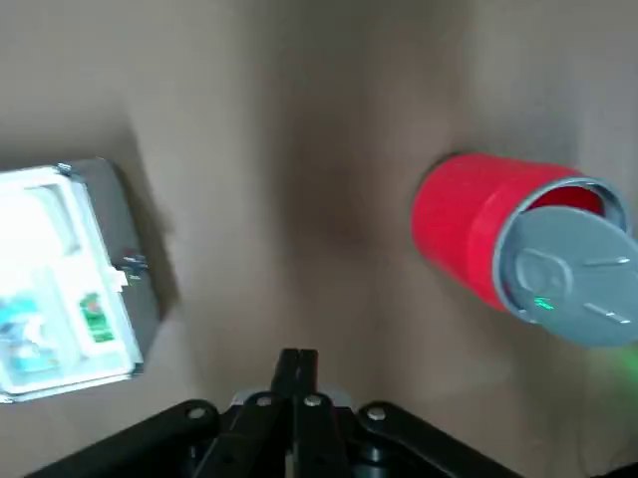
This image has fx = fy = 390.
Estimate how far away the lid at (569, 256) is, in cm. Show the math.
True span: about 13.7 cm
Edge pixels: (569, 207), (569, 340)
Span in the image = 340 - 207 = 133 px
Distance = focal length * true span / span in the image = 390 * 13.7 / 133 = 40.2 cm
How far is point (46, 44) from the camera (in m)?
0.451
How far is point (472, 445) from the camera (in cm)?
75.2
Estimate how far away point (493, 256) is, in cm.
40.0
